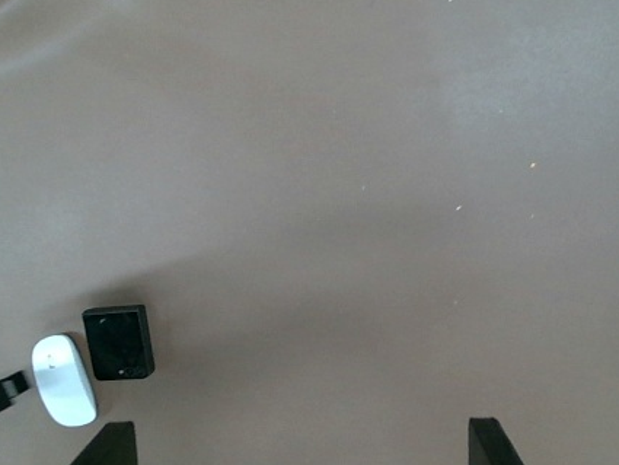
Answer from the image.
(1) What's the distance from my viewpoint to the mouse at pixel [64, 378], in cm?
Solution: 64.6 centimetres.
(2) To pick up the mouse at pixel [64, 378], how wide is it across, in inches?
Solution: 2.4 inches.
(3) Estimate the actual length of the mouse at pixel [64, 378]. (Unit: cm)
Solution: 11.3 centimetres.
